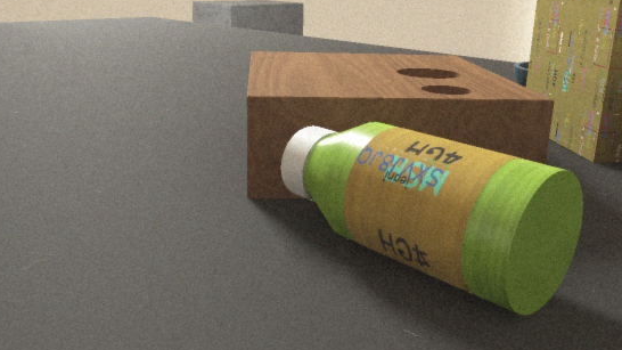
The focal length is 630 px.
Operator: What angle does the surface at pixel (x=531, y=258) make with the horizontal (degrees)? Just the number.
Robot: 90
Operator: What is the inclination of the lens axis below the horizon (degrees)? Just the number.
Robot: 18
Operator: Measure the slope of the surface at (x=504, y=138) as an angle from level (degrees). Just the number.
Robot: 90
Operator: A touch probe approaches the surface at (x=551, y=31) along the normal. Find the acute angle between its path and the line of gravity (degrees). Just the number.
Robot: 90
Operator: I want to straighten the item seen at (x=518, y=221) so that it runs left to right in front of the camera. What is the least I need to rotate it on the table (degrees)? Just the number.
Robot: 48
